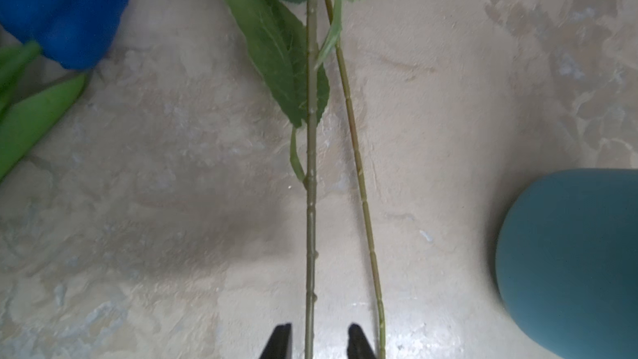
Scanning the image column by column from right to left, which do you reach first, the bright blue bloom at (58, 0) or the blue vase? the blue vase
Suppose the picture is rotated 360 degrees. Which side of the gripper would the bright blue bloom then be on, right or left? left
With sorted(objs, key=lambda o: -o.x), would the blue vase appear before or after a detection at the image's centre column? before
